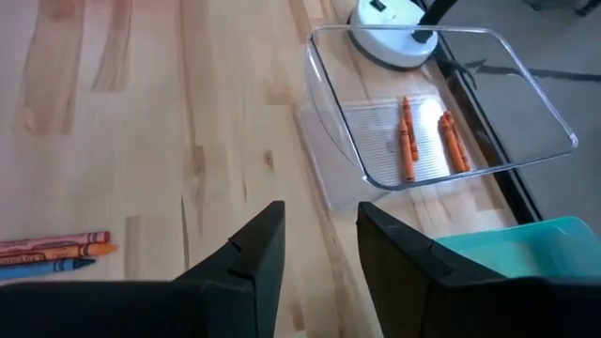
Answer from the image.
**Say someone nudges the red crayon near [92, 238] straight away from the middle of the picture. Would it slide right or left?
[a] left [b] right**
a

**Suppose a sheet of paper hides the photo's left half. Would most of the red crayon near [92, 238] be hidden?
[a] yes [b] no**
a

